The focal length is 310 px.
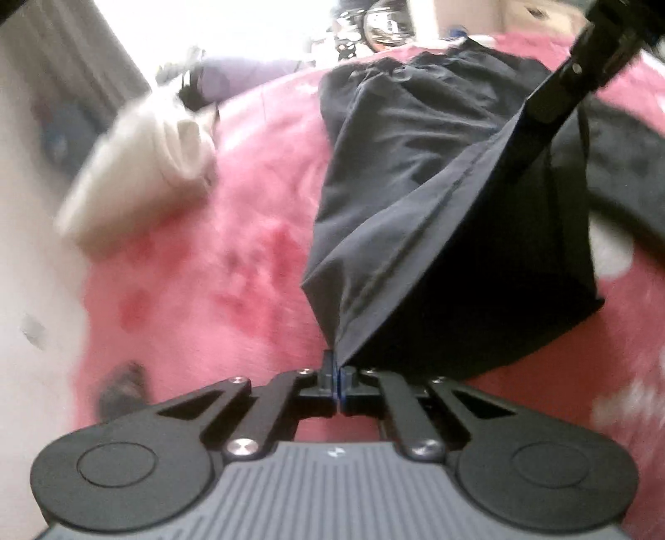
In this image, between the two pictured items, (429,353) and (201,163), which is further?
(201,163)

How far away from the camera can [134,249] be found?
1.060ft

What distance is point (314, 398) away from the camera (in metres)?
0.098

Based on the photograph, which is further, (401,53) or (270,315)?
(401,53)

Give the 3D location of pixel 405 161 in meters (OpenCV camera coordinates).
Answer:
(0.066, -0.118, 0.270)

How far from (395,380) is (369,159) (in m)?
0.240

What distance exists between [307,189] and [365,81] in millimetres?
194

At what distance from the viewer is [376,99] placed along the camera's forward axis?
1.084 ft

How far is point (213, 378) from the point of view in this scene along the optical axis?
0.207m

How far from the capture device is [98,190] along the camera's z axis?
28.7 centimetres

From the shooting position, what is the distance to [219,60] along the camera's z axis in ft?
2.240

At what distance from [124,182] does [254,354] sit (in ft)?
0.877

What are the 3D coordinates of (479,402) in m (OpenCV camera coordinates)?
(0.041, 0.033, 0.078)

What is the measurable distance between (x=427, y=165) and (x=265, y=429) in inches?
10.27

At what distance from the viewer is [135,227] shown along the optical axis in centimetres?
33.2

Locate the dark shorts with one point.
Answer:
(416, 216)

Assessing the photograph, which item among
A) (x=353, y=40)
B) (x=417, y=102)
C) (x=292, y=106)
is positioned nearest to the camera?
(x=417, y=102)

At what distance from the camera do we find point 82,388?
23.7 centimetres
